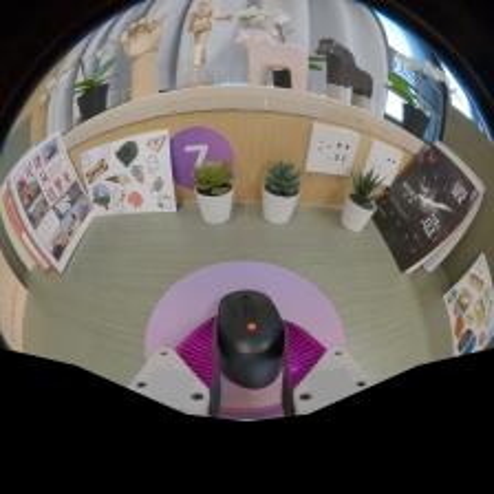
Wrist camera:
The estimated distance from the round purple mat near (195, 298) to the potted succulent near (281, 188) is 19.7 cm.
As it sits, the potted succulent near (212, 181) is 9.0 cm tall.
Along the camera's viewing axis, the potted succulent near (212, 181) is 26.9 cm out.
